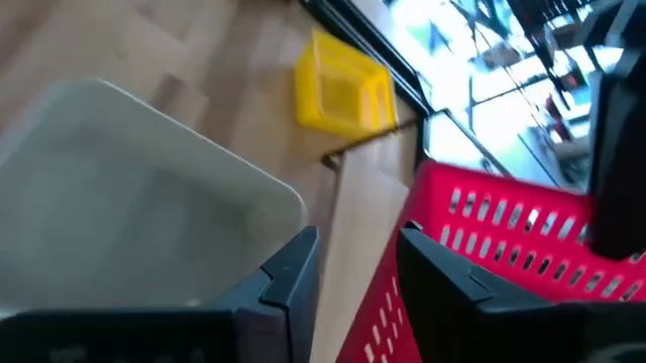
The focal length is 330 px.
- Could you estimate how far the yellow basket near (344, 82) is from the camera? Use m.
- roughly 0.510 m
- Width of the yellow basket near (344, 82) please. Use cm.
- roughly 16.5 cm
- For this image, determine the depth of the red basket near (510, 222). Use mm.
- roughly 205 mm
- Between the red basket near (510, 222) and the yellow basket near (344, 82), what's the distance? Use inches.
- roughly 14.4 in
